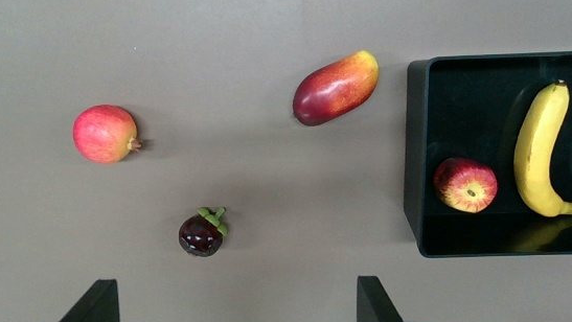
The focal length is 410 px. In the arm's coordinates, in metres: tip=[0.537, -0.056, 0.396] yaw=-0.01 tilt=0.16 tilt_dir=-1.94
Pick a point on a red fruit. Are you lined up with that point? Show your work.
Red fruit: at (106, 130)
Going straight down, the gripper lands at: (274, 111)
Error right in the image ~ -0.207 m
Error up in the image ~ -0.010 m
Image right, in the arm's axes = (cos(yaw), sin(yaw)) = (cos(-0.01), sin(-0.01)) = (1.000, -0.010)
Image up, in the arm's axes = (-sin(yaw), cos(yaw)) = (0.010, 1.000)
Move = error right * image right + error up * image up = -0.207 * (1.000, -0.010) + (-0.010) * (0.010, 1.000) = (-0.207, -0.008) m
Target = tip + move = (0.537, -0.056) + (-0.207, -0.008) = (0.330, -0.064) m
Length of the move = sqrt((-0.207)**2 + (-0.008)**2) = 0.207 m
Lined up (within 0.02 m)? 0.207 >= 0.02, so no
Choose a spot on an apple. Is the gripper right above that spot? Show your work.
Apple: at (465, 184)
Going straight down, the gripper lands at: (274, 111)
Error right in the image ~ 0.242 m
Error up in the image ~ -0.084 m
Image right, in the arm's axes = (cos(yaw), sin(yaw)) = (cos(-0.01), sin(-0.01)) = (1.000, -0.010)
Image up, in the arm's axes = (-sin(yaw), cos(yaw)) = (0.010, 1.000)
Move = error right * image right + error up * image up = 0.242 * (1.000, -0.010) + (-0.084) * (0.010, 1.000) = (0.241, -0.086) m
Target = tip + move = (0.537, -0.056) + (0.241, -0.086) = (0.778, -0.142) m
Length of the move = sqrt(0.241**2 + (-0.086)**2) = 0.256 m
Lined up (within 0.02 m)? 0.256 >= 0.02, so no
